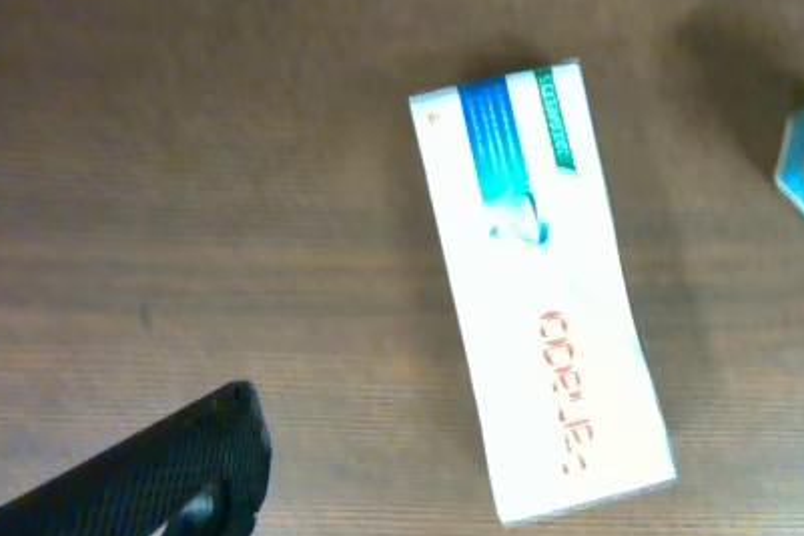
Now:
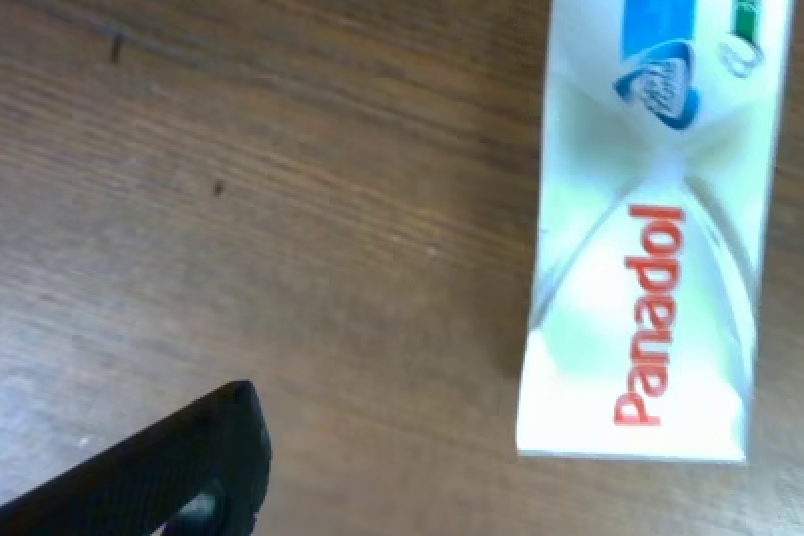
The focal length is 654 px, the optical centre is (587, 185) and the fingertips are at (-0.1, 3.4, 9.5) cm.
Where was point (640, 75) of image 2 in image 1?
[503, 216]
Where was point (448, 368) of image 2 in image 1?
[443, 478]
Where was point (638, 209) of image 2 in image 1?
[531, 311]
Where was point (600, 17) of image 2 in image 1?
[463, 187]
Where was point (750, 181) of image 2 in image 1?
[605, 264]
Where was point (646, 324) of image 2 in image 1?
[562, 391]
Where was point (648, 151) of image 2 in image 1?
[525, 265]
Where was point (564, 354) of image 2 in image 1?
[510, 433]
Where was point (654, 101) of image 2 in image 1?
[518, 230]
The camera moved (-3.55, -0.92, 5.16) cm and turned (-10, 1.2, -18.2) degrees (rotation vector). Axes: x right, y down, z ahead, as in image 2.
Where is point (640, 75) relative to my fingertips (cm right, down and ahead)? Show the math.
Same point in image 1: (503, 216)
Lens distortion: small
With the camera's turn undone = (503, 216) rotated by (10, -1.2, 18.2) degrees = (501, 73)
Shift in x = 501 - 640 = -139 px
Pixels from centre = 501 - 587 = -86 px
Depth = (focal length * move right - pixels from centre * move ahead) / shift = (654 * (-3.55) - (-86) * 5.16) / (-139) = (-2321.7 - (-443.76)) / (-139) = -1877.94 / (-139) = 13.5 cm
Right of the camera = (x - centre x) * depth / focal length = (640 - 587) * 13.5 / 654 = 1.1 cm
Down from the camera = (y - centre y) * depth / focal length = (75 - 185) * 13.5 / 654 = -2.3 cm
Offset = (right, down, depth) - fingertips = (1.1, -2.3, 13.5) - (-0.1, 3.4, 9.5) = (1.2, -5.7, 4.0) cm
Between the fingers? no
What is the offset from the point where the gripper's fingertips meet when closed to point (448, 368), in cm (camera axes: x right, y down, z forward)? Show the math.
Same point in image 1: (443, 478)
Lens distortion: small
With the camera's turn undone = (443, 478) rotated by (10, -1.2, 18.2) degrees = (374, 295)
Shift in x = 374 - 448 = -74 px
Pixels from centre = 374 - 587 = -213 px
Depth = (focal length * move right - pixels from centre * move ahead) / shift = (654 * (-3.55) - (-213) * 5.16) / (-74) = (-2321.7 - (-1099.08)) / (-74) = -1222.62 / (-74) = 16.5 cm
Right of the camera = (x - centre x) * depth / focal length = (448 - 587) * 16.5 / 654 = -3.5 cm
Down from the camera = (y - centre y) * depth / focal length = (368 - 185) * 16.5 / 654 = 4.6 cm
Offset = (right, down, depth) - fingertips = (-3.5, 4.6, 16.5) - (-0.1, 3.4, 9.5) = (-3.4, 1.2, 7.0) cm
Between the fingers? no
